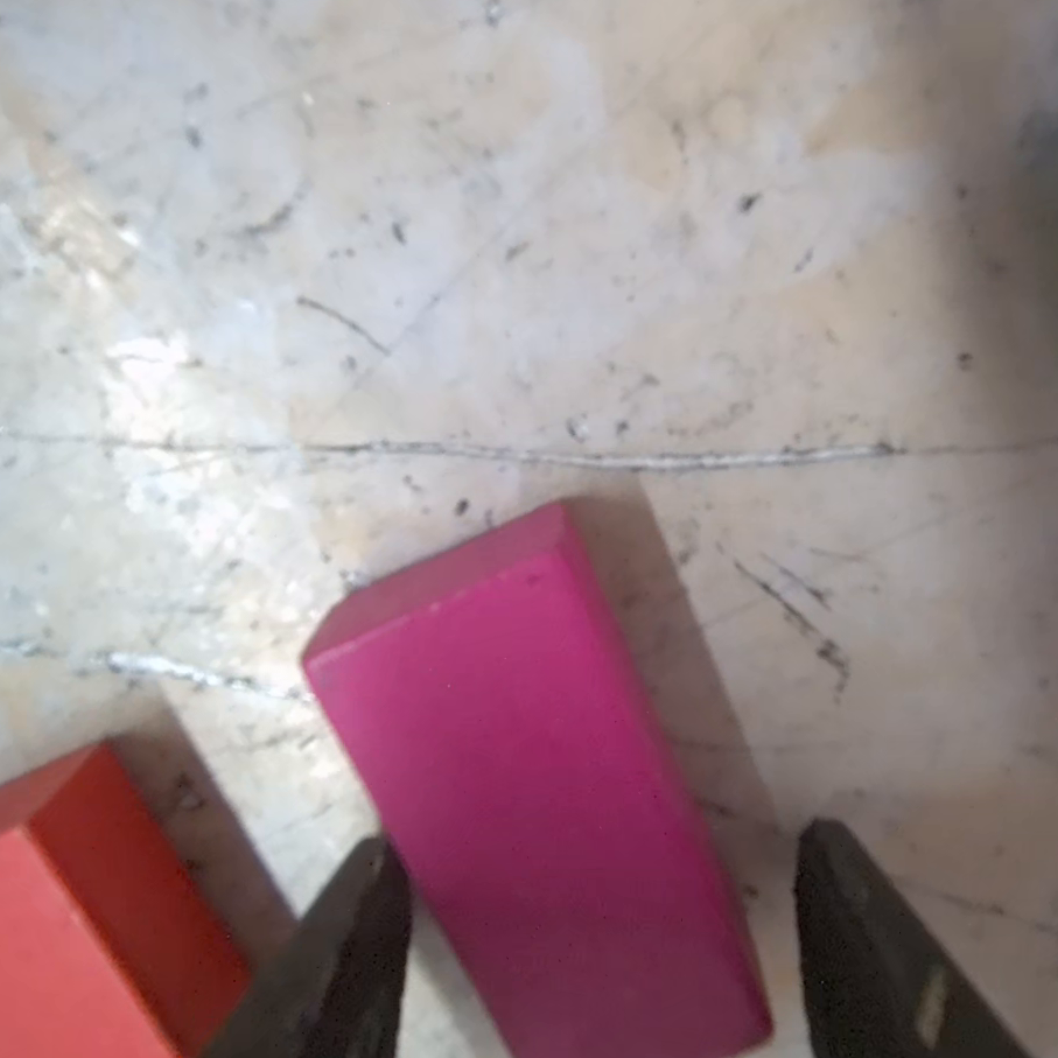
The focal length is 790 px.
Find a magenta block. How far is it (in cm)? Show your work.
Location: (474, 679)
Edges: (414, 882), (674, 765)
Apparent span = sqrt((674 - 414)^2 + (882 - 765)^2) = 285 px
True span: about 2.9 cm
Depth = focal length * true span / apparent span = 790 * 2.9 / 285 = 8.0 cm
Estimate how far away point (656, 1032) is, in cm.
8.5
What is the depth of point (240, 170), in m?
0.08
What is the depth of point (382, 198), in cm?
8.4
